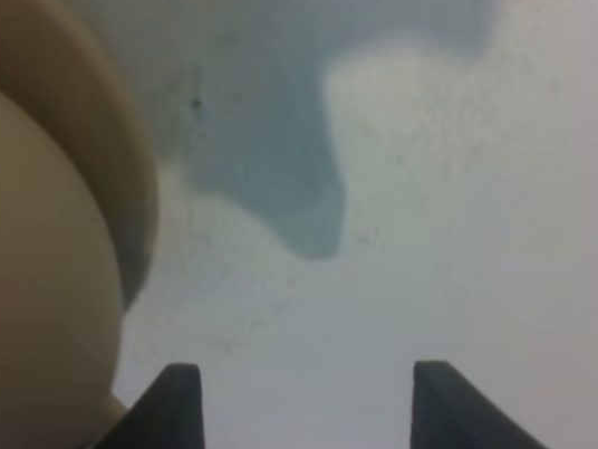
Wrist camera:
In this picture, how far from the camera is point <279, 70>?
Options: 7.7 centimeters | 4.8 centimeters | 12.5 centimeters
12.5 centimeters
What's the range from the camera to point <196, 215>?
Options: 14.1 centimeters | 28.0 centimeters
14.1 centimeters
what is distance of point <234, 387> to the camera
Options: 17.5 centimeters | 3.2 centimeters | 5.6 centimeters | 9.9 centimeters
17.5 centimeters
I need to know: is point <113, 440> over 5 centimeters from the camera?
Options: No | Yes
Yes
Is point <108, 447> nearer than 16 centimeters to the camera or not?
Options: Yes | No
Yes
